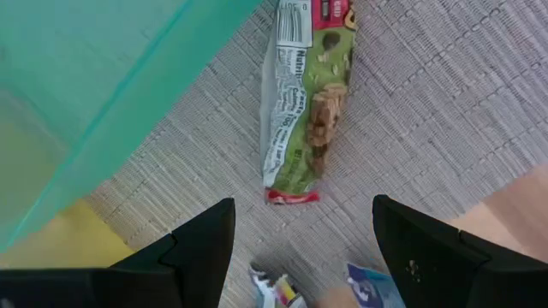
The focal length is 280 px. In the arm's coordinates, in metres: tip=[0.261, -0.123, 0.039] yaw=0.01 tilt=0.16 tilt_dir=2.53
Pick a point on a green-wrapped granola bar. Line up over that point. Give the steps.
Green-wrapped granola bar: at (304, 111)
Spot straight below the gripper: (304, 181)
Error right in the picture ≈ -0.001 m
Error up in the picture ≈ 0.034 m
Picture right, in the arm's axes = (cos(yaw), sin(yaw)) = (cos(0.01), sin(0.01)) = (1.000, 0.010)
Picture up, in the arm's axes = (-sin(yaw), cos(yaw)) = (-0.010, 1.000)
Move = error right × picture right + error up × picture up = -0.001 × (1.000, 0.010) + 0.034 × (-0.010, 1.000) = (-0.001, 0.034) m
Target = tip + move = (0.261, -0.123) + (-0.001, 0.034) = (0.260, -0.089) m
Length of the move = √((-0.001)² + 0.034²) = 0.034 m
Lined up already (within 0.02 m)? 0.034 ≥ 0.02, so no
